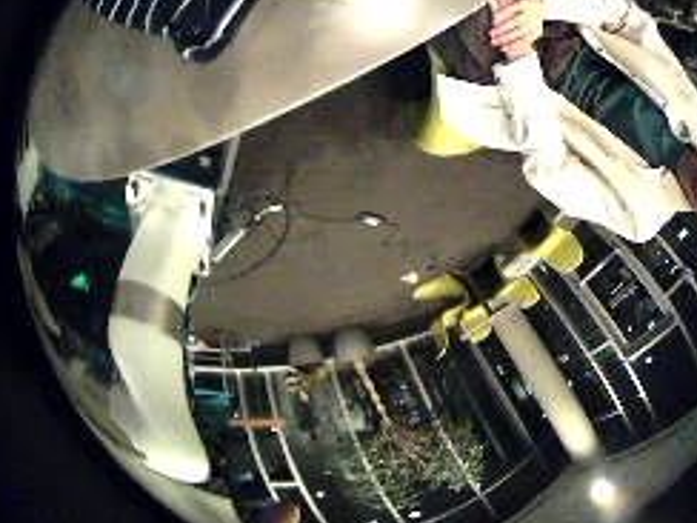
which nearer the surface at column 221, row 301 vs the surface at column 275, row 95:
the surface at column 275, row 95
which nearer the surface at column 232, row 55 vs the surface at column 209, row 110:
the surface at column 232, row 55
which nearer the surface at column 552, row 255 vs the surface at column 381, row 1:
the surface at column 381, row 1
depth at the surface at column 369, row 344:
2.767 meters
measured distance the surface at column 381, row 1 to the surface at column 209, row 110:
0.154 meters
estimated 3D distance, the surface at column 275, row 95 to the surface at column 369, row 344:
2.901 meters
